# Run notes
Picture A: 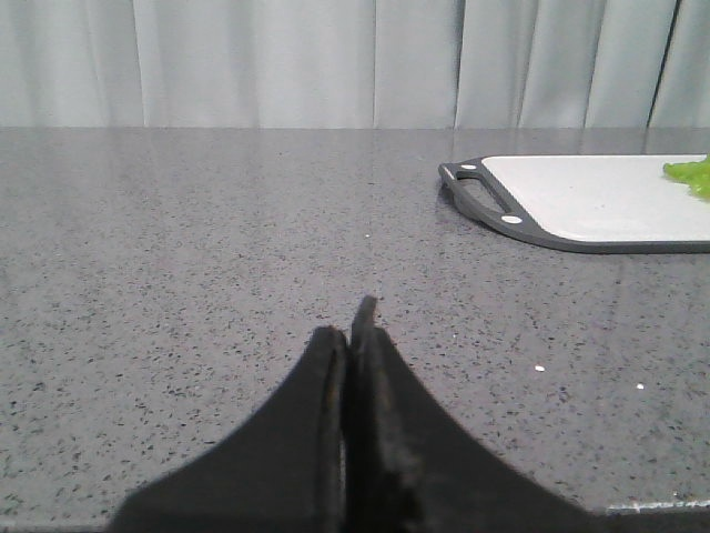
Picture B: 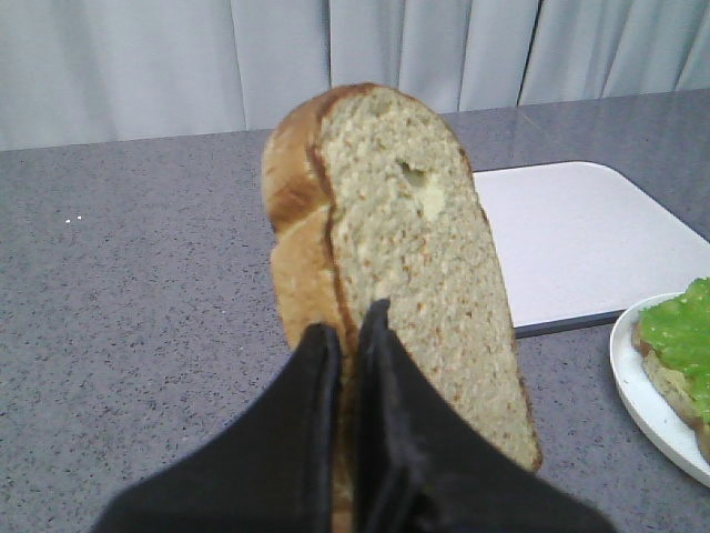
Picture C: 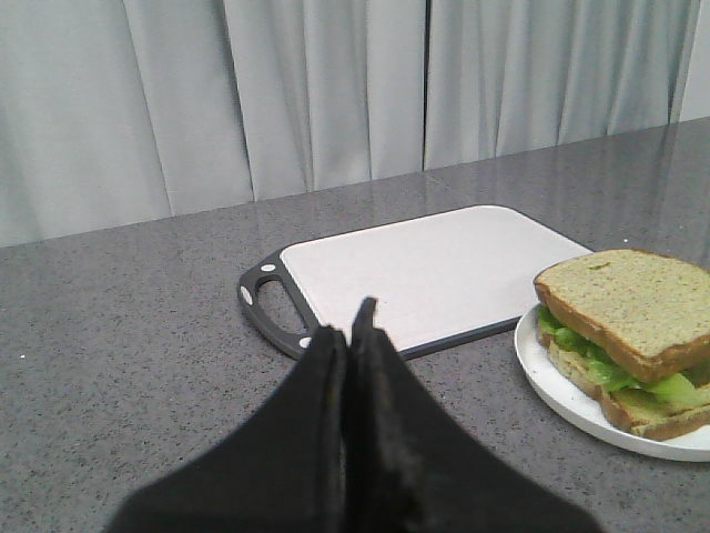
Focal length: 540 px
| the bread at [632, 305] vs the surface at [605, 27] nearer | bread at [632, 305] |
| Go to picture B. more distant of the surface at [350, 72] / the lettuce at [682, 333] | surface at [350, 72] |
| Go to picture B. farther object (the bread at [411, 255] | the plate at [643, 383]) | plate |
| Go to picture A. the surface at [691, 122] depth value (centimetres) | 79.4 |
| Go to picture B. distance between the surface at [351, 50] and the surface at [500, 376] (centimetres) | 58.8 |
